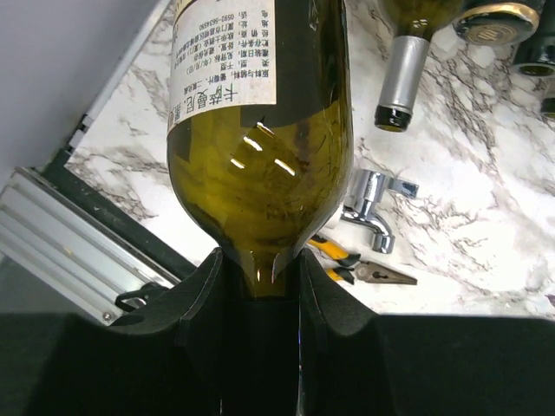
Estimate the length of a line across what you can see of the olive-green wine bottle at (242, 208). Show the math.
Actual size: about 5.4 cm
Edge pixels: (184, 208), (335, 208)
Size in pixels = 335 - 184 = 151 px
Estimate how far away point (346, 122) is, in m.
0.125
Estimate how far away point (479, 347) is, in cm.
3.3
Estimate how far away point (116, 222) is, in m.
0.390
